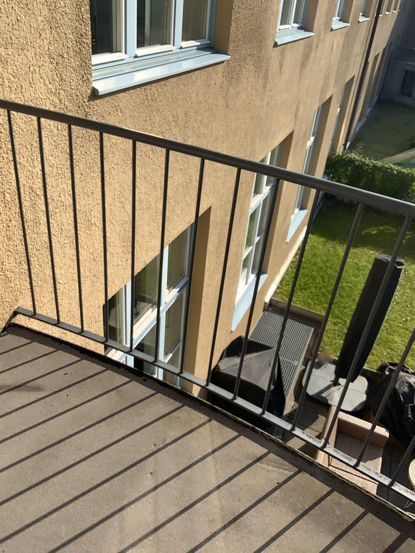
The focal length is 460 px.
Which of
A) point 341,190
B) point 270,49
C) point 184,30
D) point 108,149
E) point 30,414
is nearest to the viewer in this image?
point 341,190

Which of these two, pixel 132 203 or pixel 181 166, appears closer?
pixel 132 203

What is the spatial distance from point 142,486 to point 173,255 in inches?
137

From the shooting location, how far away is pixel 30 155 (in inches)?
78.7

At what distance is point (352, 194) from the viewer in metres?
1.28

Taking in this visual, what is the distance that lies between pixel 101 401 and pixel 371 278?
3.75 feet

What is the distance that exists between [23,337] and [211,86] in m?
2.51

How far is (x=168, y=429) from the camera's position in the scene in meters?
1.78

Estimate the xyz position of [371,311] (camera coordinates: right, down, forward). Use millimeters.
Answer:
(496, 110, 1405)

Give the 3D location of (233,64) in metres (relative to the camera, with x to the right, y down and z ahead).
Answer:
(0.21, -1.80, 3.96)

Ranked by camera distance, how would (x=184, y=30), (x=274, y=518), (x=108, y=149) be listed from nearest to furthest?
(x=274, y=518), (x=108, y=149), (x=184, y=30)

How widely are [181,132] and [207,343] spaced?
2.04 m

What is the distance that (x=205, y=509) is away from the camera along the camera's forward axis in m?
1.52

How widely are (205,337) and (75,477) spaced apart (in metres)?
0.67

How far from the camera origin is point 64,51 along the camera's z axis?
2010 millimetres

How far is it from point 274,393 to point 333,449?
287mm

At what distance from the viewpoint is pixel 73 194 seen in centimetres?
180

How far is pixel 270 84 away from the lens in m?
4.81

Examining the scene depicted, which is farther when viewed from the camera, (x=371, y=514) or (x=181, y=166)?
(x=181, y=166)

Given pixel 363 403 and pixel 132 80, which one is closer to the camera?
pixel 363 403

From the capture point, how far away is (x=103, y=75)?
8.09ft

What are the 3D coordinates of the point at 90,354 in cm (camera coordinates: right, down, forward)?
(-52, 35, 205)

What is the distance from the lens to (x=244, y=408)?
1.85 m
